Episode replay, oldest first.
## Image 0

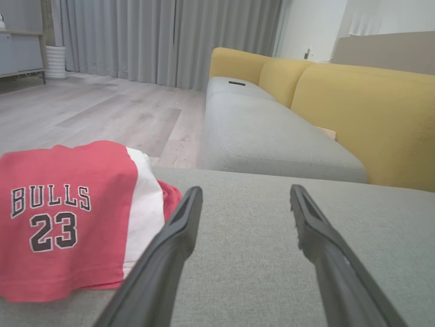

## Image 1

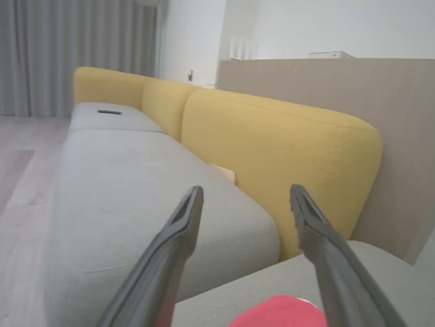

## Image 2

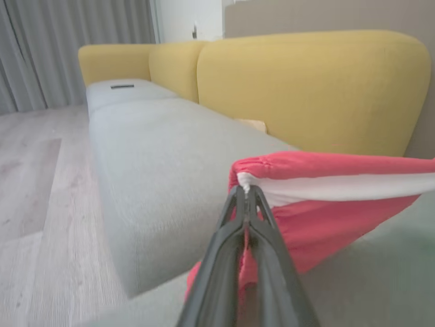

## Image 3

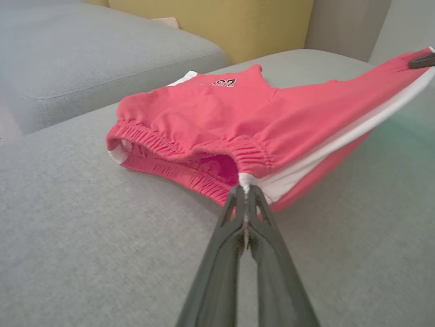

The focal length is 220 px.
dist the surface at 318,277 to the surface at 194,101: 23 centimeters.
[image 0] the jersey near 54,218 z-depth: 20 centimeters.
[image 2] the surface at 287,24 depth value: 108 centimeters.
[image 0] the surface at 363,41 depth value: 136 centimeters.
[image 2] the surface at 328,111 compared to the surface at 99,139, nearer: The surface at 328,111.
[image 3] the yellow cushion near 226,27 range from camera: 73 centimeters.
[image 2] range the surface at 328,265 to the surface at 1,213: 135 centimeters.
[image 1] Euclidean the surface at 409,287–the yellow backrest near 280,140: 50 centimeters.
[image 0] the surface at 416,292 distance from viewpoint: 23 centimeters.
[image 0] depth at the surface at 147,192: 28 centimeters.
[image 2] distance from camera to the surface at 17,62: 269 centimeters.
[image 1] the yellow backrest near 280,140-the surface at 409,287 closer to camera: The surface at 409,287.
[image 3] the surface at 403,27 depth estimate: 79 centimeters.
